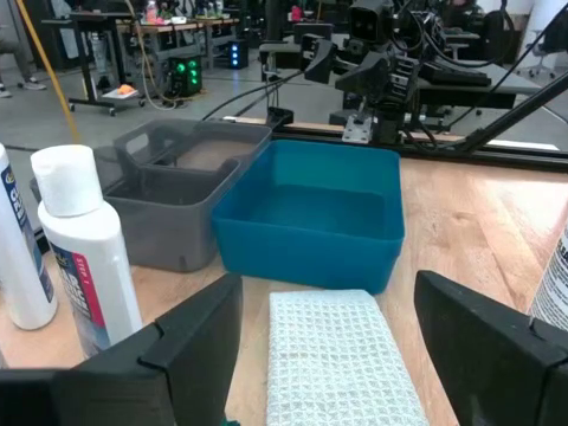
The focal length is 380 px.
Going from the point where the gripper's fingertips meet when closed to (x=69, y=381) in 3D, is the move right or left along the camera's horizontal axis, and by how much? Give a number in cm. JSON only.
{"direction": "left", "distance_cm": 3.3}

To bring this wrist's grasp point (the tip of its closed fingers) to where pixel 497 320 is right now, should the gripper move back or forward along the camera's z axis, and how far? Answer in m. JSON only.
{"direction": "back", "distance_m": 0.036}

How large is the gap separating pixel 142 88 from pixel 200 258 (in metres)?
4.286

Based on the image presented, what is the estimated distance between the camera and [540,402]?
0.059 metres

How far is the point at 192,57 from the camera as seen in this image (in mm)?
4275

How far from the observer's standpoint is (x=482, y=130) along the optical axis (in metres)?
0.670

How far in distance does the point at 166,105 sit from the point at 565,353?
14.554ft

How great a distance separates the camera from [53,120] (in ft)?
11.963

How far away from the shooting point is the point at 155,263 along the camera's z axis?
398 millimetres

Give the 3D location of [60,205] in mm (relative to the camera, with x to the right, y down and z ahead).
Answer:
(-106, -4, 182)

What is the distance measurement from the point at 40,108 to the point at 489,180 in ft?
14.918

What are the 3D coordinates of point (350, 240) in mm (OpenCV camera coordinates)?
(59, 25, 338)

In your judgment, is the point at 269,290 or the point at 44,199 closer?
the point at 44,199

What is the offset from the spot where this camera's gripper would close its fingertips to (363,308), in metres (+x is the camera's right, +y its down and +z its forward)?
(0.058, 0.063, 0.223)

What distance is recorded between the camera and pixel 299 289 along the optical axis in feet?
1.243

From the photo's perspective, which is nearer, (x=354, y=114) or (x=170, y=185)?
(x=170, y=185)

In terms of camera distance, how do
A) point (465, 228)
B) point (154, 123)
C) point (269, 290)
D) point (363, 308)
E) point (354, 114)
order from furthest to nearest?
point (354, 114) > point (154, 123) > point (465, 228) > point (269, 290) > point (363, 308)

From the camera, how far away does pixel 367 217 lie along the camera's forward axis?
1.665ft

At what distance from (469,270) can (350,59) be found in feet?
1.083

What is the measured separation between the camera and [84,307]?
203 mm

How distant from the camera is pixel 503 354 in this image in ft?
0.223

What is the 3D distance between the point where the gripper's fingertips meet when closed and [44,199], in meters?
0.150

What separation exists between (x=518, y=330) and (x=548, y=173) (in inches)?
28.52

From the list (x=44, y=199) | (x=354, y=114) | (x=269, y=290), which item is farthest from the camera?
(x=354, y=114)

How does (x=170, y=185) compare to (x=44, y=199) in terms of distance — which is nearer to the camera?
(x=44, y=199)

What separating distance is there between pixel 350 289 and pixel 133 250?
0.742 feet

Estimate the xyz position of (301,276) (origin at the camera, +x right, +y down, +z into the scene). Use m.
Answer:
(0.017, 0.062, 0.378)
